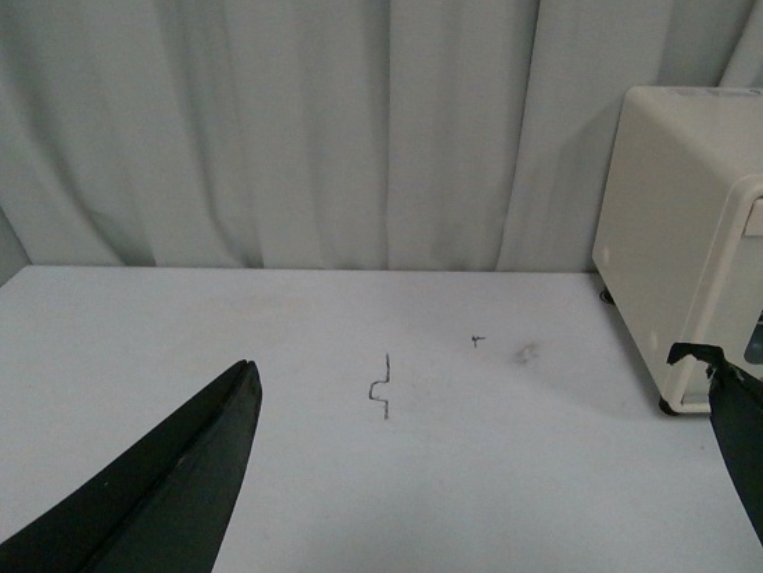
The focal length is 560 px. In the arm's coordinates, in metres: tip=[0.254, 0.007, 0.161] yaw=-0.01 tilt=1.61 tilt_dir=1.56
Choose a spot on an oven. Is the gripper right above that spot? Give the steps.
Oven: at (737, 254)
Going straight down, the gripper lands: below the image
Error right in the image ~ 0.179 m
Error up in the image ~ 0.205 m
Image right, in the arm's axes = (cos(yaw), sin(yaw)) = (cos(-0.01), sin(-0.01)) = (1.000, -0.010)
Image up, in the arm's axes = (-sin(yaw), cos(yaw)) = (0.010, 1.000)
Move = error right * image right + error up * image up = 0.179 * (1.000, -0.010) + 0.205 * (0.010, 1.000) = (0.181, 0.203) m
Target = tip + move = (0.254, 0.007) + (0.181, 0.203) = (0.435, 0.210) m
Length of the move = sqrt(0.181**2 + 0.203**2) = 0.272 m
Lined up (within 0.02 m)? 0.272 >= 0.02, so no
